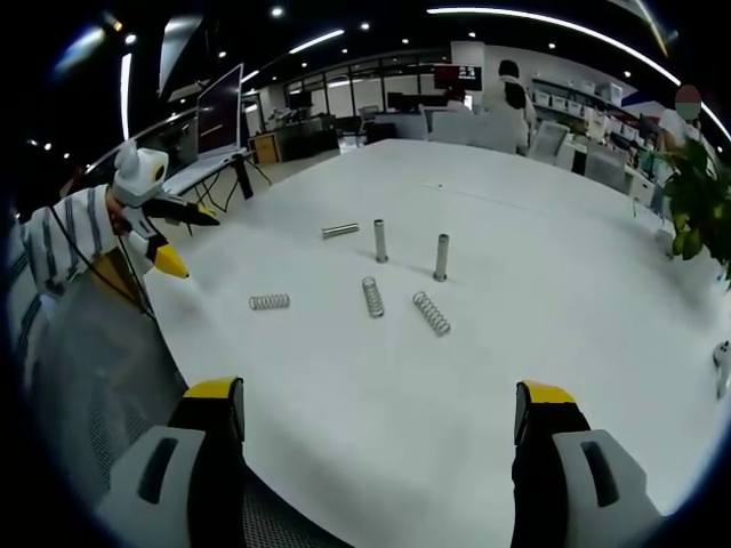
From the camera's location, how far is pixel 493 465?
0.412 ft

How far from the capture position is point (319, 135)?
14.334 feet

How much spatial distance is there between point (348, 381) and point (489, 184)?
1.825 feet

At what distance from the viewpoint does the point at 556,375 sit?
17.0 centimetres

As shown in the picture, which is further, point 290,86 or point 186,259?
point 290,86

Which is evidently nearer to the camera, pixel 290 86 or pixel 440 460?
pixel 440 460

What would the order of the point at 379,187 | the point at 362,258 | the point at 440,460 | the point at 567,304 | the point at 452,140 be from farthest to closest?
the point at 452,140 → the point at 379,187 → the point at 362,258 → the point at 567,304 → the point at 440,460

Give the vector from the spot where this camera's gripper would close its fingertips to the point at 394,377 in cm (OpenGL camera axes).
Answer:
(1.3, -2.3, -7.3)

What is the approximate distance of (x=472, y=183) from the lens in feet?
1.745

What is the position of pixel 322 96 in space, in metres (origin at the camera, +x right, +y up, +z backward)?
(-1.272, 4.425, -4.514)

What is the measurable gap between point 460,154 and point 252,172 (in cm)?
437.9

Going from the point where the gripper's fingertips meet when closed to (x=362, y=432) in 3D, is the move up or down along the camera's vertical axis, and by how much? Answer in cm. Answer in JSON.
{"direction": "down", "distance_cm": 5.8}

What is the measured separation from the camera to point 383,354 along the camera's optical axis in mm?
216

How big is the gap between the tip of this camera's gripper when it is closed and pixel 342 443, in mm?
78

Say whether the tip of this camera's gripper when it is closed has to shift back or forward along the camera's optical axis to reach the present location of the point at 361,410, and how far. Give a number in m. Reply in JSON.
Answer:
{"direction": "forward", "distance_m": 0.052}

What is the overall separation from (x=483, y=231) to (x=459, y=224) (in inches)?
1.68

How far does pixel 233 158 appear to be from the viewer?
1.508ft

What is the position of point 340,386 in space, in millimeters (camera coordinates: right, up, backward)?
(-30, -93, -195)

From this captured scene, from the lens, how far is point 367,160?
0.757 meters

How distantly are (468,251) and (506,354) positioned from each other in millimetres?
166

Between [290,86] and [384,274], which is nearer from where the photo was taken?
[384,274]

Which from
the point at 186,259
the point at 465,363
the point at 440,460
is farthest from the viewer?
the point at 186,259

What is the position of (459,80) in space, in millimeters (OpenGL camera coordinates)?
(1151, 2721, -2315)

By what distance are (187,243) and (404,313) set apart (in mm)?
543

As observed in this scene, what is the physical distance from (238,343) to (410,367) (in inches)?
7.45

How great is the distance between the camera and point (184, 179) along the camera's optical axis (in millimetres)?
429

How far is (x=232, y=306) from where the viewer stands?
280mm
